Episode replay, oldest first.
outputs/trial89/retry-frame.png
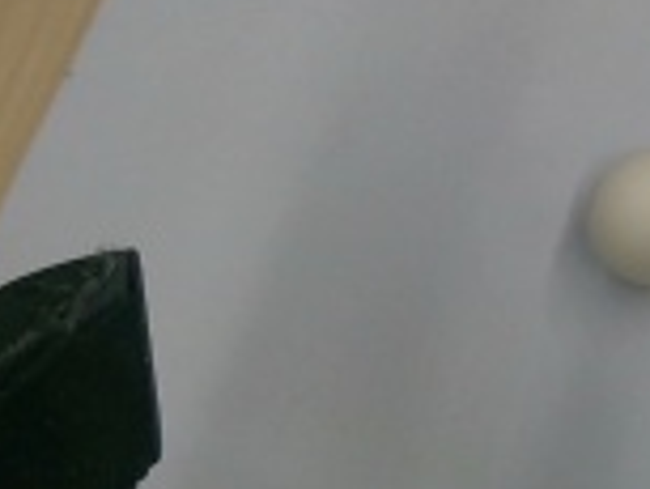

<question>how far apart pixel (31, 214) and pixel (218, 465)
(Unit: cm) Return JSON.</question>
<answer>{"result_cm": 12.8}</answer>
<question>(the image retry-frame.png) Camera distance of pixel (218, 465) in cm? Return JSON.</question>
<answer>{"result_cm": 31.6}</answer>
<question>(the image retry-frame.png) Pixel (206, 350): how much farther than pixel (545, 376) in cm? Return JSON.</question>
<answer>{"result_cm": 5.2}</answer>
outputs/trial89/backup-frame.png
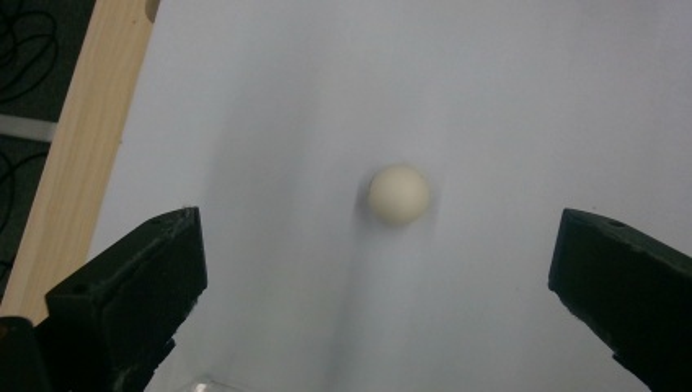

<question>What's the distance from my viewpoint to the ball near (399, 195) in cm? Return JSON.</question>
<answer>{"result_cm": 21.9}</answer>
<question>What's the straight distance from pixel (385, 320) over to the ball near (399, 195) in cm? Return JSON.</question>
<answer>{"result_cm": 9.1}</answer>
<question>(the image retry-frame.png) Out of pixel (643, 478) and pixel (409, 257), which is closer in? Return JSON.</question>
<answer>{"result": "pixel (643, 478)"}</answer>
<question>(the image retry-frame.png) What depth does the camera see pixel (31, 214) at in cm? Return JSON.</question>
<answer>{"result_cm": 37.9}</answer>
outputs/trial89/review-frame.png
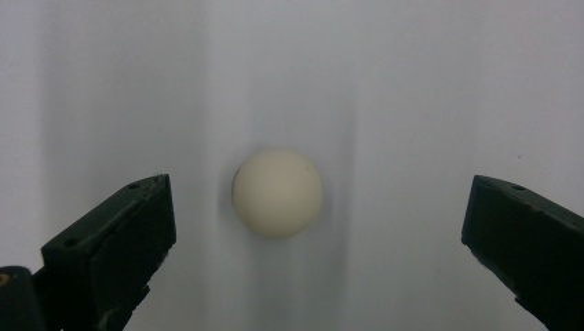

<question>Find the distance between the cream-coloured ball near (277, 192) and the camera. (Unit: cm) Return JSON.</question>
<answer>{"result_cm": 11.8}</answer>
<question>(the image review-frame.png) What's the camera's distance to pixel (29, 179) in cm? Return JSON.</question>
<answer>{"result_cm": 15.5}</answer>
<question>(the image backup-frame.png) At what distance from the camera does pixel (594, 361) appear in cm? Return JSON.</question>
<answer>{"result_cm": 21.9}</answer>
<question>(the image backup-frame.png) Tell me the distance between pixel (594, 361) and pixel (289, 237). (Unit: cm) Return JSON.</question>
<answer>{"result_cm": 21.6}</answer>
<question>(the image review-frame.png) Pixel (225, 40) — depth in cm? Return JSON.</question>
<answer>{"result_cm": 15.0}</answer>
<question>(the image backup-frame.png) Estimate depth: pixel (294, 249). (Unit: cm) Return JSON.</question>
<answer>{"result_cm": 26.5}</answer>
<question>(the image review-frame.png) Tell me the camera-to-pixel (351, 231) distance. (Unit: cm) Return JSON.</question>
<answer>{"result_cm": 15.9}</answer>
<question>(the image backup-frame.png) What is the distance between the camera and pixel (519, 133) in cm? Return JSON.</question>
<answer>{"result_cm": 24.9}</answer>
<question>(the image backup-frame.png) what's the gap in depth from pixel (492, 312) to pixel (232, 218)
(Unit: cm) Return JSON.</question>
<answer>{"result_cm": 4.4}</answer>
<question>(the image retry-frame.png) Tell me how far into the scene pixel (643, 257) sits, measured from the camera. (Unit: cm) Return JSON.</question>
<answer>{"result_cm": 24.6}</answer>
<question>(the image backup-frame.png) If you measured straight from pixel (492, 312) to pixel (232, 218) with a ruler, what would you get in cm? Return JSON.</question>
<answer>{"result_cm": 20.0}</answer>
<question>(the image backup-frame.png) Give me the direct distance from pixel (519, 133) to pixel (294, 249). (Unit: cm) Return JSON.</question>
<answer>{"result_cm": 18.2}</answer>
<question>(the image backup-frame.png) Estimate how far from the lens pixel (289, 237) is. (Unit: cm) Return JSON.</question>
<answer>{"result_cm": 26.7}</answer>
